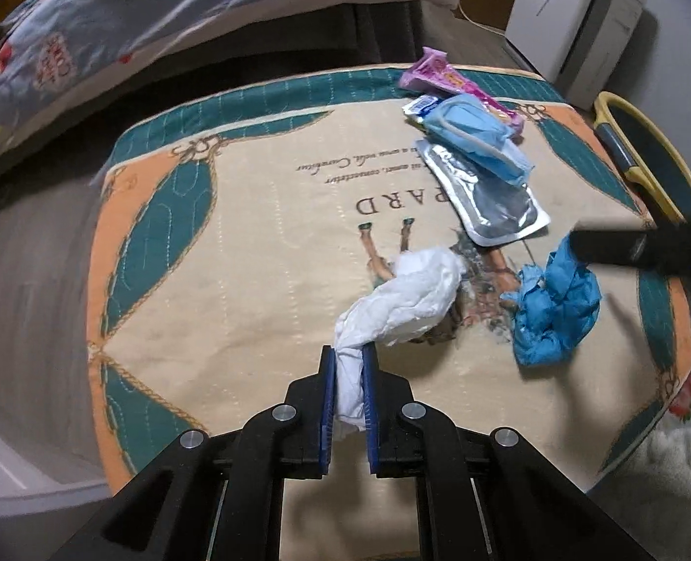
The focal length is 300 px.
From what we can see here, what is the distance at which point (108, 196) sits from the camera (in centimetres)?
18.6

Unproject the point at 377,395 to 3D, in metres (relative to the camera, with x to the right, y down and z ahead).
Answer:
(0.010, 0.035, 0.088)

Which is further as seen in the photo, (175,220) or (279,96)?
(279,96)

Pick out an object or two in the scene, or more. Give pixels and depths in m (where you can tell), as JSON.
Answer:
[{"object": "pink wrapper", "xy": [448, 79], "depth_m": 0.219}, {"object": "crumpled blue wad", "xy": [554, 309], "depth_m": 0.129}, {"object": "printed quilt", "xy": [154, 15]}, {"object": "silver pouch", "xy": [492, 196], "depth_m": 0.177}, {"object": "white appliance", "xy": [580, 20]}, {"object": "patterned cloth", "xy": [252, 260], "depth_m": 0.167}]

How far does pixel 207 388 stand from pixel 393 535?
0.122m

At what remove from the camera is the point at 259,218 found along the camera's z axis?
179 mm

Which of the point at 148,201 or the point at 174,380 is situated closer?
the point at 174,380

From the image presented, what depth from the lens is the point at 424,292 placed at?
13.1 centimetres

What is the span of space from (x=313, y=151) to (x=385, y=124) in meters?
0.063

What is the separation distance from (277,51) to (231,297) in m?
0.502

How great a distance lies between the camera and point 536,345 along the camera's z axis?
0.133 meters

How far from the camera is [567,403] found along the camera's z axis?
0.434 ft

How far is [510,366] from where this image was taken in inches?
5.69

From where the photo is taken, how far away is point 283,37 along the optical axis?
15.19 inches

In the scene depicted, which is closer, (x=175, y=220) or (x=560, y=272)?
(x=560, y=272)

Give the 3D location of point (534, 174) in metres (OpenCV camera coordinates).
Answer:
(0.153, -0.086, 0.199)

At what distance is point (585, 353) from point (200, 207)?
271 millimetres

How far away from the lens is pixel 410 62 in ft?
1.450
